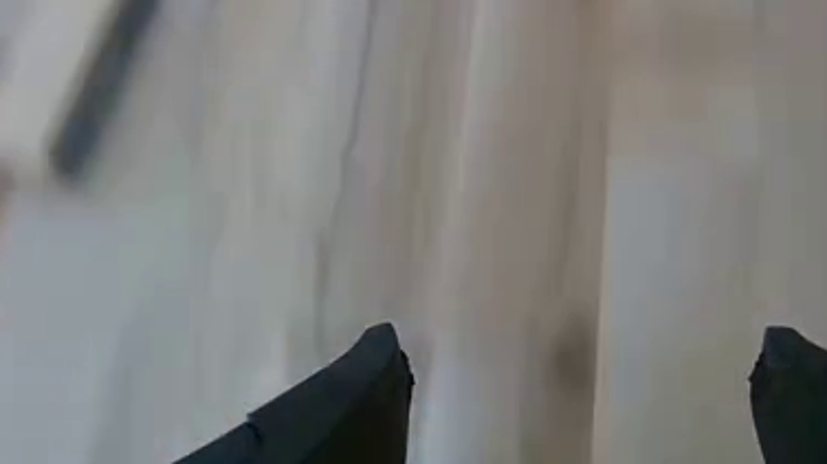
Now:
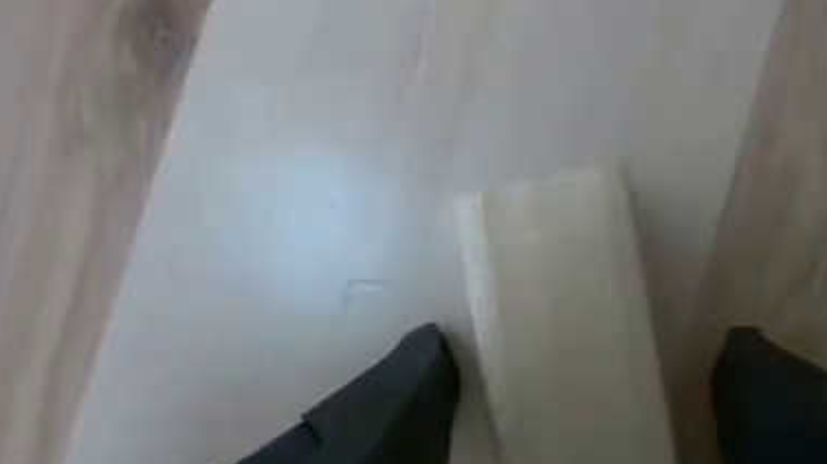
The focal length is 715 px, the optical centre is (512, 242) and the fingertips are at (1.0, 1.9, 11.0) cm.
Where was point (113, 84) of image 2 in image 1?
[551, 415]
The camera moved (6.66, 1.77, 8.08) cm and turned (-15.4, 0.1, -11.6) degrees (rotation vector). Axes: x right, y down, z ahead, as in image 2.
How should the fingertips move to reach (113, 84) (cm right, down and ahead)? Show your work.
Match in image 1: (551, 415)
Lens distortion: small
With the camera's turn undone = (551, 415) rotated by (15.4, -0.1, 11.6) degrees = (533, 225)
Parallax in x = 533 - 113 = 420 px
Pixels from centre = 533 - 512 = 21 px
Depth = (focal length · move right - pixels from centre · move ahead) / parallax = (715 · 6.66 - 21 · 8.08) / 420 = (4761.9 - 169.68) / 420 = 4592.22 / 420 = 10.9 cm
Right of the camera = (x - centre x) · depth / focal length = (113 - 512) · 10.9 / 715 = -6.1 cm
Down from the camera = (y - centre y) · depth / focal length = (84 - 242) · 10.9 / 715 = -2.4 cm
From the fingertips = (right, down, depth) - fingertips = (-6.1, -2.4, 10.9) - (1.0, 1.9, 11.0) = (-7.1, -4.3, -0.1) cm
Between the fingers? no
